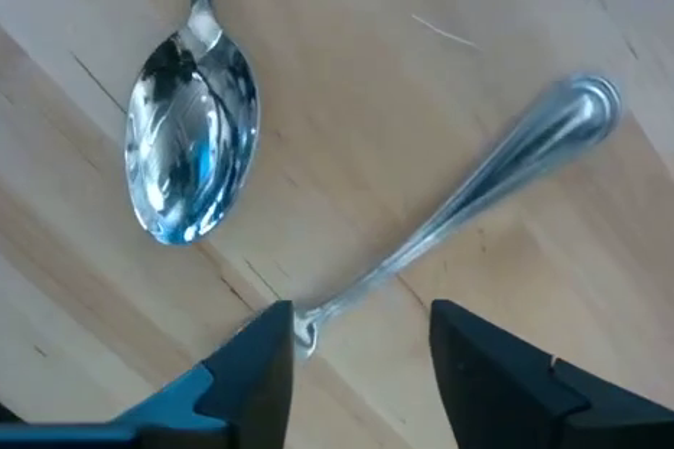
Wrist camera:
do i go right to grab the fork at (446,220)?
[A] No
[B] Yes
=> [B] Yes
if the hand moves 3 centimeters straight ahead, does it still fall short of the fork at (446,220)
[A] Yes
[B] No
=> [A] Yes
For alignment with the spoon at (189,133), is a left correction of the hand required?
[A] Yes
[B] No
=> [A] Yes
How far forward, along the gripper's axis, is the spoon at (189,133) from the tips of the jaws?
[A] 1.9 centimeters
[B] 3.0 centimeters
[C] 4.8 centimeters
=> [C] 4.8 centimeters
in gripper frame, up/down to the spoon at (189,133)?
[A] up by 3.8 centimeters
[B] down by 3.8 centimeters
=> [A] up by 3.8 centimeters
